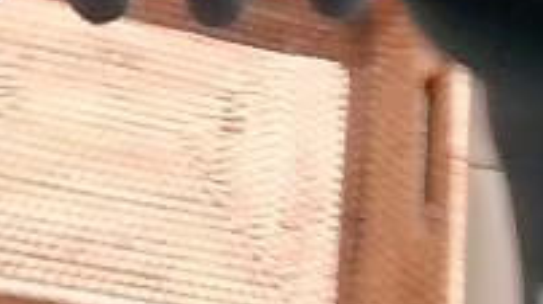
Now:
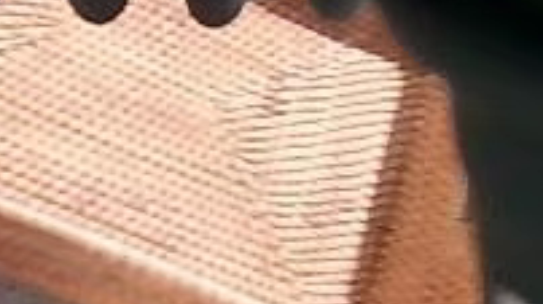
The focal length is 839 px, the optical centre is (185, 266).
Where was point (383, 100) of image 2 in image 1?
[333, 99]
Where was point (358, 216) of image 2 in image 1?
[331, 213]
